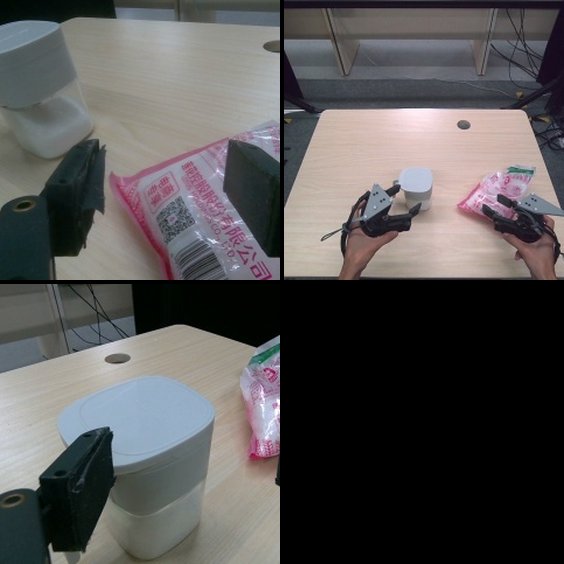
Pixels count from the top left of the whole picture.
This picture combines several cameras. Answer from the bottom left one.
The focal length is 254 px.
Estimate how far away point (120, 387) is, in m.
0.173
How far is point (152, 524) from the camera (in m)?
0.160
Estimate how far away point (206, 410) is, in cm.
15.4
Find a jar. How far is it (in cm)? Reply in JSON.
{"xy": [141, 459], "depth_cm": 12.3}
